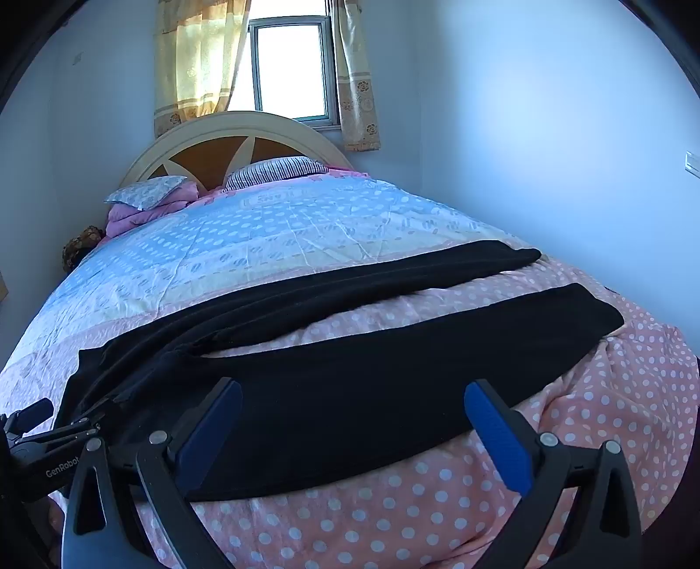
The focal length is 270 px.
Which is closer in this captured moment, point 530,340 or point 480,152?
point 530,340

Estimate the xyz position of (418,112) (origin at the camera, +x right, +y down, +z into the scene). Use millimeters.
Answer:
(536, -1495, 1693)

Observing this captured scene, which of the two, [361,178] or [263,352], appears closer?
[263,352]

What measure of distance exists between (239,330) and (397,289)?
204mm

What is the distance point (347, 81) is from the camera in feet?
4.478

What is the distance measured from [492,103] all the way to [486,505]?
5.846 ft

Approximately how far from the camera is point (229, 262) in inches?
20.65

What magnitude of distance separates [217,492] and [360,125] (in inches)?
75.58

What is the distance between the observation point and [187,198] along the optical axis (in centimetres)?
116.8

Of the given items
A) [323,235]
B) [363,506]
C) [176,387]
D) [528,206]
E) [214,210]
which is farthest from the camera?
[528,206]

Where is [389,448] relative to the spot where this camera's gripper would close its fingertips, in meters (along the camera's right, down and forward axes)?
(0.029, 0.077, 0.056)

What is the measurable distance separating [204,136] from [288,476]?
6.087 feet

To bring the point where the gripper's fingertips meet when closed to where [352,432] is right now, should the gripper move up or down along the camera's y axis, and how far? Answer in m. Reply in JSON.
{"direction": "down", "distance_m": 0.067}

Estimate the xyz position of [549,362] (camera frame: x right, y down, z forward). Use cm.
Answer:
(21.4, 6.5, 22.7)

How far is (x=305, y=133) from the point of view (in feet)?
4.953

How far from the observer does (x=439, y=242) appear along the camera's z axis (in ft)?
1.725

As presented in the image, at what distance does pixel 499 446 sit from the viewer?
74 millimetres

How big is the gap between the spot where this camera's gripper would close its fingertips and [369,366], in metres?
0.122

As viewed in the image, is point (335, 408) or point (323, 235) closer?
point (335, 408)

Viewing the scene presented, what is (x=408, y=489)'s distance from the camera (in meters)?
0.161

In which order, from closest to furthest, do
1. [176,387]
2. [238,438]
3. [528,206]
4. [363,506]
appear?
1. [363,506]
2. [238,438]
3. [176,387]
4. [528,206]

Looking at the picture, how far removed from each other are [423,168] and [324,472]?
220.1cm

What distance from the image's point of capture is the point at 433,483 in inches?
6.37

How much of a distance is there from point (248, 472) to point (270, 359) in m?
0.115

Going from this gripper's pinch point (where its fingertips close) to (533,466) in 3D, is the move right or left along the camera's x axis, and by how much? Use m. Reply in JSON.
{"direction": "right", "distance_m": 0.052}

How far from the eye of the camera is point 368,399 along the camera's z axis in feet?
0.721

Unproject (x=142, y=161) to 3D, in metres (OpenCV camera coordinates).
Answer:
(-1.371, -0.924, 1.189)
